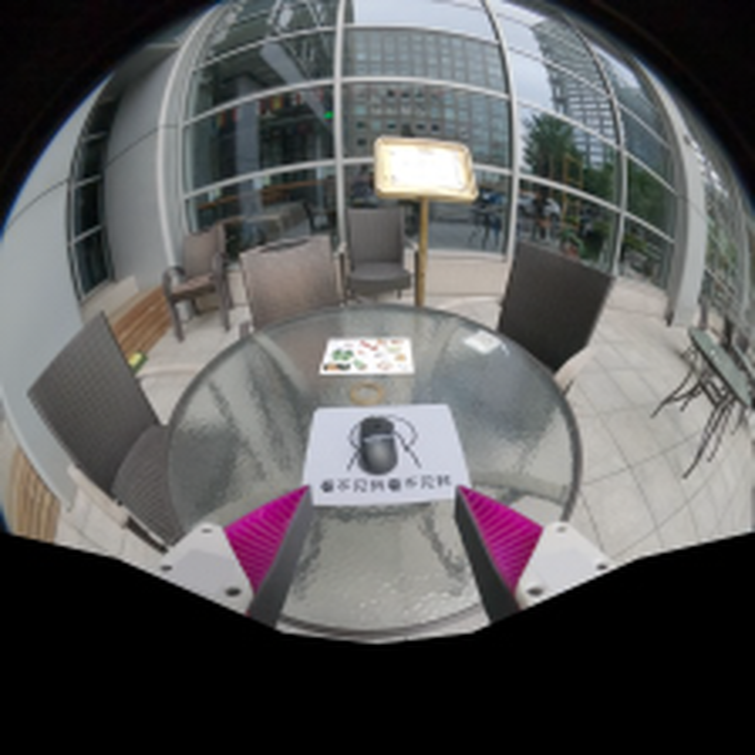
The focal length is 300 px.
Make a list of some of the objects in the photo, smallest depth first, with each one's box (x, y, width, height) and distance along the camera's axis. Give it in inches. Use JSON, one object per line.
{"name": "white mouse pad", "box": [303, 404, 166, 102], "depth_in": 17.9}
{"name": "black computer mouse", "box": [357, 418, 41, 57], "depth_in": 17.9}
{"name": "colorful sticker sheet", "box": [320, 337, 95, 37], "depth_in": 28.7}
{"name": "gold sign stand", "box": [374, 138, 105, 169], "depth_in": 39.9}
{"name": "brown wicker chair", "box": [499, 243, 114, 131], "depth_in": 45.0}
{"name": "brown wicker chair", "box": [239, 236, 101, 91], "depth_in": 56.7}
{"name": "wooden bench", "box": [108, 286, 64, 71], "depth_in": 85.0}
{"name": "brown wicker chair", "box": [344, 206, 67, 91], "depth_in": 97.0}
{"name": "brown wicker chair", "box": [162, 222, 71, 118], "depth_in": 100.1}

